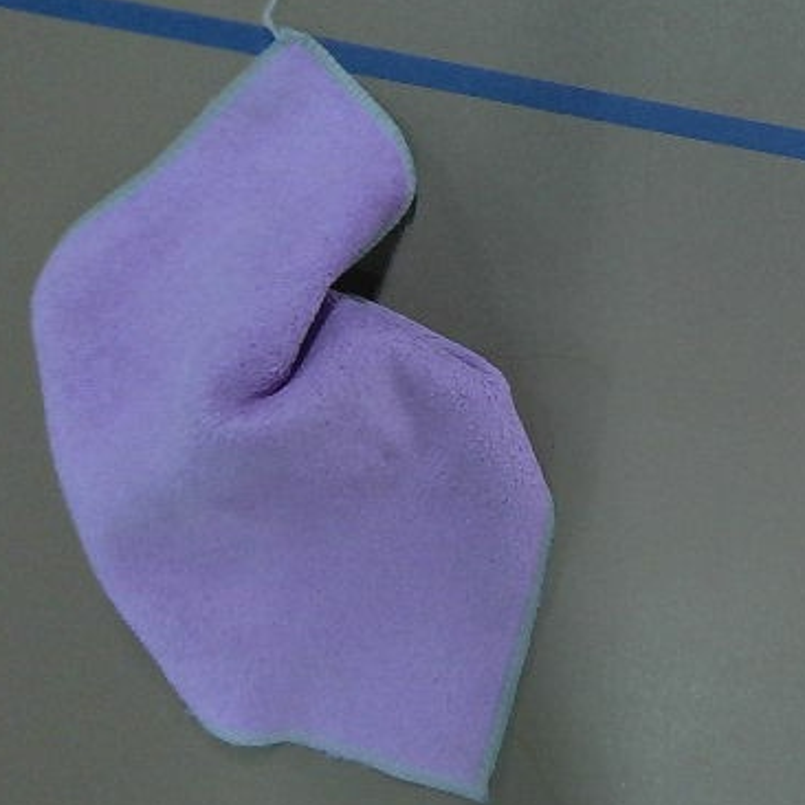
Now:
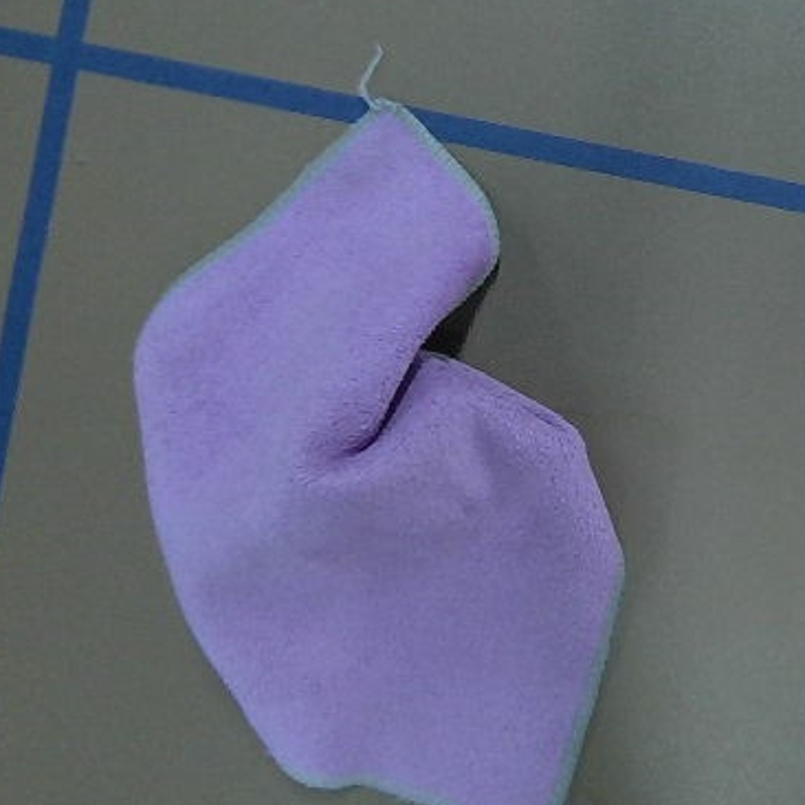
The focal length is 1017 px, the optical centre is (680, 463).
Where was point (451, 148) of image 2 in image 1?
[363, 80]
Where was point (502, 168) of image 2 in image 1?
[417, 101]
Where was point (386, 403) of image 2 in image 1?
[297, 345]
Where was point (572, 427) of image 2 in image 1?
[496, 369]
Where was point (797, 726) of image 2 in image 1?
[732, 669]
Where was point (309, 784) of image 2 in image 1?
[233, 742]
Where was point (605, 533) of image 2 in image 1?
[533, 477]
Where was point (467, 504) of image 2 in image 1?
[387, 450]
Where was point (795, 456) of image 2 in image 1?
[725, 396]
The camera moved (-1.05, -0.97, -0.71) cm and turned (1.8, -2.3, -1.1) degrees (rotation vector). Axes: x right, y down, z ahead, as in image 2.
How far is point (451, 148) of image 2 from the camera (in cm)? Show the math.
In image 1: (363, 80)
Lens distortion: small
Without the rotation = (363, 80) rotated by (-1.8, 2.3, 1.1) degrees = (417, 115)
Shift in x = 417 - 451 = -34 px
Pixels from centre = 417 - 680 = -263 px
Depth = (focal length * move right - pixels from centre * move ahead) / shift = (1017 * (-1.05) - (-263) * (-0.71)) / (-34) = (-1067.85 - 186.73) / (-34) = -1254.58 / (-34) = 36.9 cm
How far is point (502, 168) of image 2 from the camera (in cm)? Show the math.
In image 1: (417, 101)
Lens distortion: small
Without the rotation = (417, 101) rotated by (-1.8, 2.3, 1.1) degrees = (469, 135)
Shift in x = 469 - 502 = -33 px
Pixels from centre = 469 - 680 = -211 px
Depth = (focal length * move right - pixels from centre * move ahead) / shift = (1017 * (-1.05) - (-211) * (-0.71)) / (-33) = (-1067.85 - 149.81) / (-33) = -1217.66 / (-33) = 36.9 cm
